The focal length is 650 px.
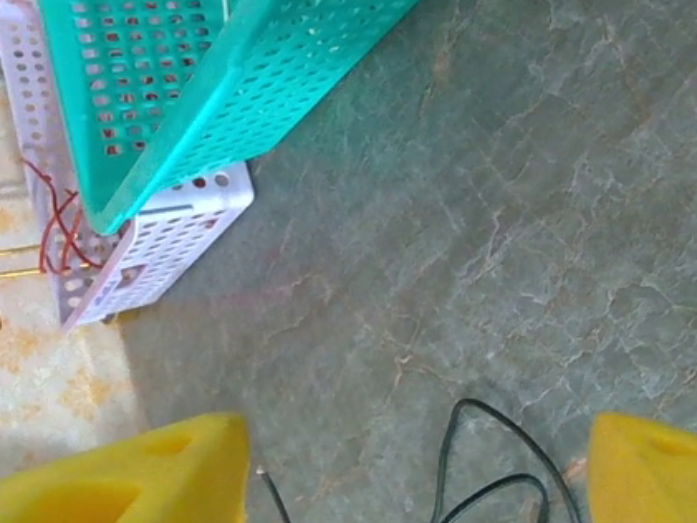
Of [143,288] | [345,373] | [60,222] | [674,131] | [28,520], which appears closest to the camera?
[28,520]

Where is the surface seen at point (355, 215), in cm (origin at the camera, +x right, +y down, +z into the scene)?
(0.4, -2.5, 34.8)

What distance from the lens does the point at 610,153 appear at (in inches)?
8.56

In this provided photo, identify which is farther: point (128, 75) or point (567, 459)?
point (128, 75)

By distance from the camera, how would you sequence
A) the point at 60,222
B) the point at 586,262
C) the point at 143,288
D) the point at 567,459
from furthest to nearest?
the point at 60,222 → the point at 143,288 → the point at 567,459 → the point at 586,262

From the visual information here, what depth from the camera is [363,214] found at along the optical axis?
34.1 centimetres

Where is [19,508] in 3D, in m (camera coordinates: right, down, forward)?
(-0.033, 0.025, 0.072)

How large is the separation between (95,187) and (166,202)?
4.0 centimetres

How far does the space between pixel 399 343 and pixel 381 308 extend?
0.81 inches

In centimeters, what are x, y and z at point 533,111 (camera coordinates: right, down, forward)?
(7.2, -5.8, 24.1)

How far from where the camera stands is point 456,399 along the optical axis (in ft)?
1.004

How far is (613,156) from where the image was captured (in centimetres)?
21.6

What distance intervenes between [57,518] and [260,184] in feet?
1.177

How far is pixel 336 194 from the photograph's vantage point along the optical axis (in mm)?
358

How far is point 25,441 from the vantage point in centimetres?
72.4

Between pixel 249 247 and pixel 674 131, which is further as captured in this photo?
pixel 249 247

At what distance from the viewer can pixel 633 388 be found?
227 mm

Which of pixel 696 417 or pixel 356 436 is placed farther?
pixel 356 436

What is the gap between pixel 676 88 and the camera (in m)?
0.194

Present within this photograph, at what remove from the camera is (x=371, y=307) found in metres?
0.349

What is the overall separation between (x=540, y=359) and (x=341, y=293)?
138mm

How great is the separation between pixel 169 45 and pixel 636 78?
30.1 cm

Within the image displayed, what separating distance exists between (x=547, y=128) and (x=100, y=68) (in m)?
0.277
